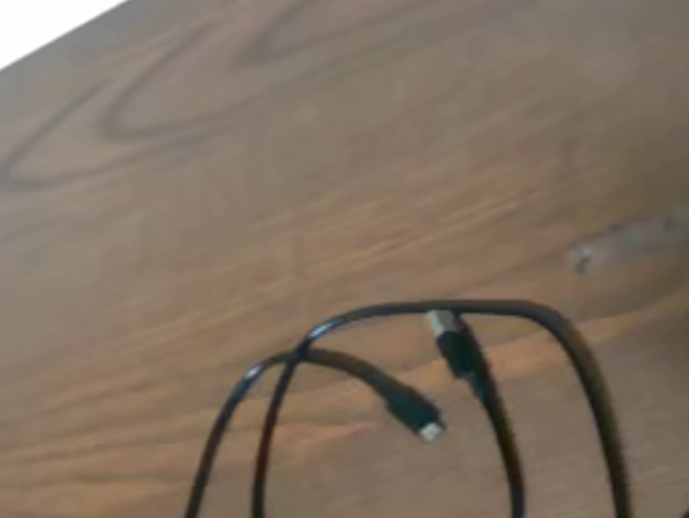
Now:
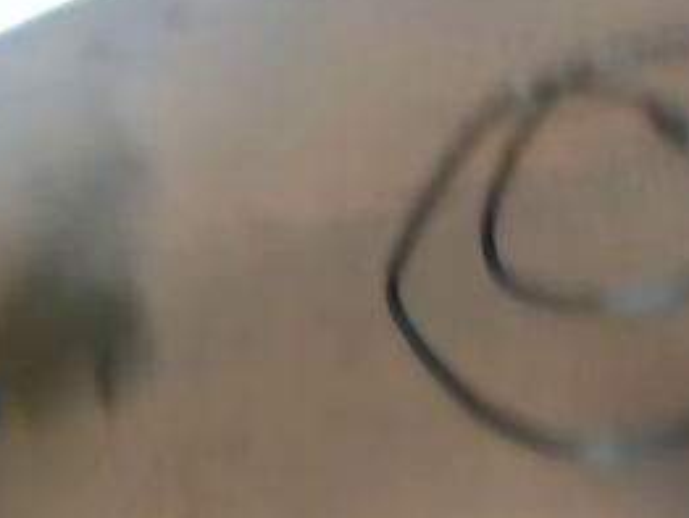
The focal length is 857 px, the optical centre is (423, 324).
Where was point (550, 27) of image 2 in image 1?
[277, 272]
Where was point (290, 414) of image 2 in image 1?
out of view
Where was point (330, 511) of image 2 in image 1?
out of view
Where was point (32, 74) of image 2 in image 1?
out of view
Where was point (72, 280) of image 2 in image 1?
out of view
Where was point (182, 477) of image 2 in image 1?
out of view
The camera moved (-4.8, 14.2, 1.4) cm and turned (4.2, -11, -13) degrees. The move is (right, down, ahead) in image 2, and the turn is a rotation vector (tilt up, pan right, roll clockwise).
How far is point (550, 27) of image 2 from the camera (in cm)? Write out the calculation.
In image 1: (277, 272)
Lens distortion: small
With the camera's turn undone = (277, 272) rotated by (-4.2, 11, 13) degrees = (450, 322)
Disparity in y = 322 − 27 = 295 px
Pixels from centre = 322 − 324 = -2 px
Depth = (focal length × move down − pixels from centre × move ahead) ÷ disparity = (857 × 14.2 − (-2) × 1.4) ÷ 295 = (12169.4 − (-2.8)) ÷ 295 = 12172.2 ÷ 295 = 41.3 cm
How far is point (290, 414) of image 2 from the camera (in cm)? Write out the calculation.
In image 1: out of view, so can't triangulate
Depth ≈ 35.2 cm
